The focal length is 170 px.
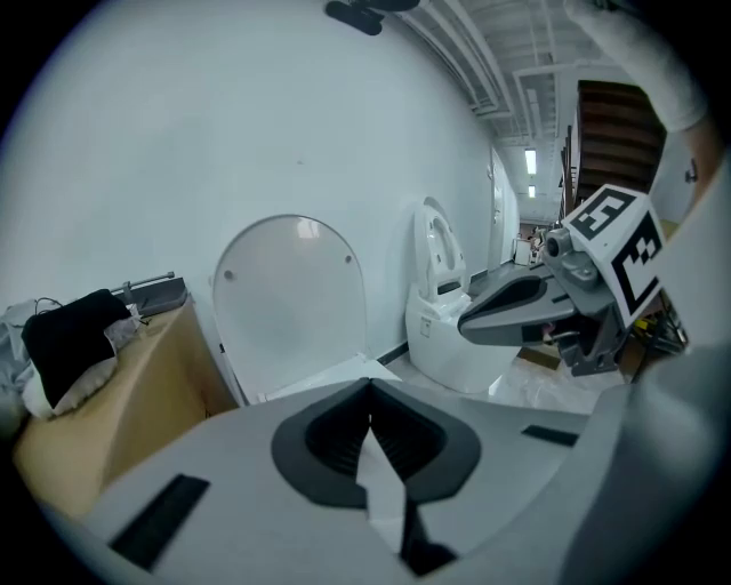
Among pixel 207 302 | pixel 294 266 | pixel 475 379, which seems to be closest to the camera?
pixel 294 266

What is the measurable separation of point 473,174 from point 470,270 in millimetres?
1068

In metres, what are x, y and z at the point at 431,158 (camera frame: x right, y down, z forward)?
(0.439, -0.904, 0.942)

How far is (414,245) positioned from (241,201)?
34.56 inches

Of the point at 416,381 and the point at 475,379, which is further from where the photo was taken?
the point at 416,381

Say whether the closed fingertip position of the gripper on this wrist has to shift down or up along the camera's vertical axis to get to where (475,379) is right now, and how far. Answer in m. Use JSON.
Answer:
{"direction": "down", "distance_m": 0.379}

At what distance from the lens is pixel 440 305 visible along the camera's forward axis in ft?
2.762

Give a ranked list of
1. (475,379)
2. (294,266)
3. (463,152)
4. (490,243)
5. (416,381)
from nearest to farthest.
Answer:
(294,266) → (475,379) → (416,381) → (463,152) → (490,243)

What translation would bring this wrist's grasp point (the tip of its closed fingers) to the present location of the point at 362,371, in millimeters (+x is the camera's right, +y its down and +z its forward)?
(-16, 169, 350)

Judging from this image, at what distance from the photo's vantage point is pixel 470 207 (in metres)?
1.494

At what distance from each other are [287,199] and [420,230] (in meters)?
0.617

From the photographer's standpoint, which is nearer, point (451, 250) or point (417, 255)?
point (417, 255)

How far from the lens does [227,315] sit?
0.936ft

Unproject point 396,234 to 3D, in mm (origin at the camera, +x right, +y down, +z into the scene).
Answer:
(167, -309, 882)

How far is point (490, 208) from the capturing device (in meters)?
2.031

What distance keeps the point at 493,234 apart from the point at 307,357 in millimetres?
3098

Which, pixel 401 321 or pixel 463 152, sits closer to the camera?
pixel 401 321

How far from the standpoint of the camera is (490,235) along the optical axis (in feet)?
7.196

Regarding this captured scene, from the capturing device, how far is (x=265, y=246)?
0.319 metres

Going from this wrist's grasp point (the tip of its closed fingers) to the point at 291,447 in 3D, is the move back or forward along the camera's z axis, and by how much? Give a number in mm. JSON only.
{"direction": "back", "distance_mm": 67}

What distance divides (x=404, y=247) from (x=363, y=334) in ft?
2.030

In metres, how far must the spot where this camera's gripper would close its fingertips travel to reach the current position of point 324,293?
0.330

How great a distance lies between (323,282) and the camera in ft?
1.354

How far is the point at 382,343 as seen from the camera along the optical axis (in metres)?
0.998

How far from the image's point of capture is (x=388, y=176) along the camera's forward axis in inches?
29.88

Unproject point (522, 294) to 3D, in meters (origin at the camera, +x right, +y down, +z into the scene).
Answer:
(0.170, 0.001, 0.149)

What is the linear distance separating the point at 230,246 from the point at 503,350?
987 mm
